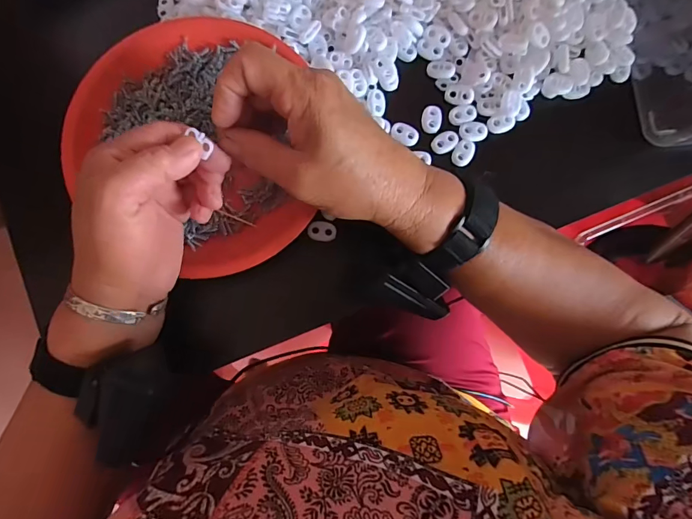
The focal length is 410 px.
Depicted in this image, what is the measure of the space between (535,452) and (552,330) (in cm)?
7.9

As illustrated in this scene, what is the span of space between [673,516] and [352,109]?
22.9 centimetres

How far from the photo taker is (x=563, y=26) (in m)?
0.329

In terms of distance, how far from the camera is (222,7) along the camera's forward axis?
31.2 cm

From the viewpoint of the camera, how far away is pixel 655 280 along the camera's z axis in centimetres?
61.8

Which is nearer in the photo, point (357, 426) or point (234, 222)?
point (357, 426)

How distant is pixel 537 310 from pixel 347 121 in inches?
6.69

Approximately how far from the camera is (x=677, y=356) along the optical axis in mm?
248

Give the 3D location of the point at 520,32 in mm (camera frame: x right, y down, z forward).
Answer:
(136, -179, 330)

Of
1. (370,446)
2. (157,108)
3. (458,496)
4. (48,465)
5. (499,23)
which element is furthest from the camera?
(499,23)

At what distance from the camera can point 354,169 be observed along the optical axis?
22.2cm

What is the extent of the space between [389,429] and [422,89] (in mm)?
261

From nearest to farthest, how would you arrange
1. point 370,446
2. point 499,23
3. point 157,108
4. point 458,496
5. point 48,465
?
point 458,496, point 370,446, point 48,465, point 157,108, point 499,23

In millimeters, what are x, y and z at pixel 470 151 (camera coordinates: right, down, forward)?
(97, -87, 334)

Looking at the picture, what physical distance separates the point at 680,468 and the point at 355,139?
212mm

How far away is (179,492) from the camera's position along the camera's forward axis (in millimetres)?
216

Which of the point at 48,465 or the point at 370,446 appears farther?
the point at 48,465

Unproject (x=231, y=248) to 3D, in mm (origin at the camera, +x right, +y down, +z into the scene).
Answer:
(-86, -9, 297)

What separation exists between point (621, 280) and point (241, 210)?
270 mm

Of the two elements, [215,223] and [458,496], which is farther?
[215,223]

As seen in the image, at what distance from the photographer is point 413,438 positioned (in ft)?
0.719

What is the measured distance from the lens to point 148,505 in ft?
0.693

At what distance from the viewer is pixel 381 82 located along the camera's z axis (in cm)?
33.0
